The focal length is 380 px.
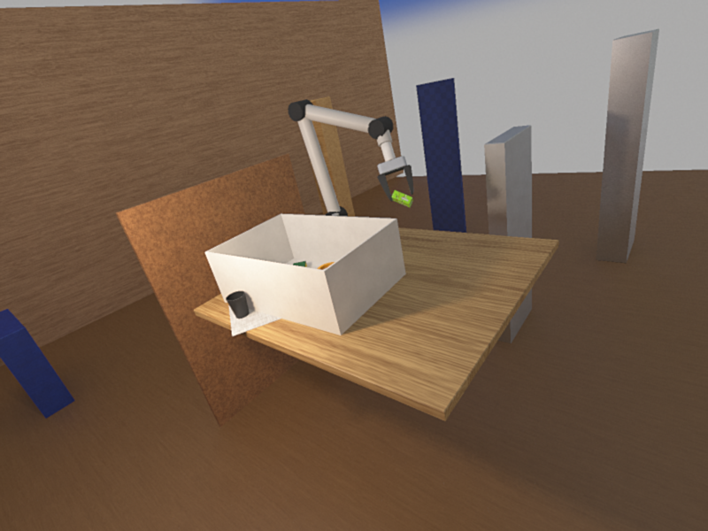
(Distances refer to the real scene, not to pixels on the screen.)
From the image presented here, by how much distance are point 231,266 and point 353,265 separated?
475 millimetres

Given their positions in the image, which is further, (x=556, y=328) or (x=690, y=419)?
(x=556, y=328)

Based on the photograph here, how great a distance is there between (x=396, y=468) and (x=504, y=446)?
0.46m

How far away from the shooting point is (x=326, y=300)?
3.653ft

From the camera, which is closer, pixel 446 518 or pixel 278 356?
pixel 446 518

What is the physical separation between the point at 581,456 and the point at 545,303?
1.10 metres

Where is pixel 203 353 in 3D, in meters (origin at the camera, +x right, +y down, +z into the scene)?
(-0.751, 0.438, 1.897)

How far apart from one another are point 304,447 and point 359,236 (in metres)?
1.06

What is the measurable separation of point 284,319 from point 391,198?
2.102 feet

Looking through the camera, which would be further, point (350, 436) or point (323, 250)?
point (350, 436)

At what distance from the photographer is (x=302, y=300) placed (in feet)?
3.89

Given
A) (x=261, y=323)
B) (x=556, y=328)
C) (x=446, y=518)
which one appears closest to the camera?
(x=261, y=323)

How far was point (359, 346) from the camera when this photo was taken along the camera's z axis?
3.553 ft

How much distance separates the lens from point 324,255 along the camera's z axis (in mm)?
1639

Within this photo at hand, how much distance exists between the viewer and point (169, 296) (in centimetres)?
173.1

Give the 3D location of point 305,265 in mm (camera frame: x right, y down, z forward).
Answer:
(-207, 2, 1633)

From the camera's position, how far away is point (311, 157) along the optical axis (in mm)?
1645

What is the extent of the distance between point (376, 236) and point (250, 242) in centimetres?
60.0

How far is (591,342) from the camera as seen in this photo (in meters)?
2.04

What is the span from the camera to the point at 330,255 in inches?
63.58

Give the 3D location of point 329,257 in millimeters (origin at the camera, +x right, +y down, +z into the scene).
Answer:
(-104, -32, 1626)

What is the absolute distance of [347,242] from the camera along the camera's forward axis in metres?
1.52

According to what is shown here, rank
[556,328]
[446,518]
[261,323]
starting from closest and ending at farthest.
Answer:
[261,323], [446,518], [556,328]
